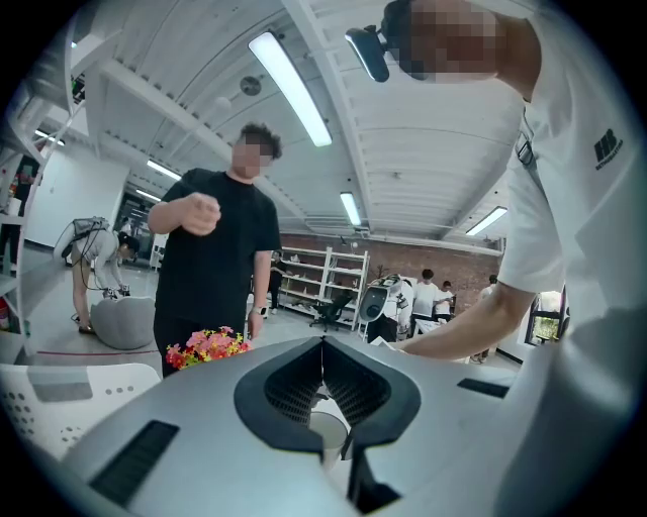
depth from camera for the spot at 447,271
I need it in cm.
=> 358.8
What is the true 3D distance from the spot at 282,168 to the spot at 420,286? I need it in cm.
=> 381.4
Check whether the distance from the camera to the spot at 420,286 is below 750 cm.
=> Yes
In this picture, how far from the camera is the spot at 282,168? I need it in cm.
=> 254.6
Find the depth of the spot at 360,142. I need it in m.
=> 1.705
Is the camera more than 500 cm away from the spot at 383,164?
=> No
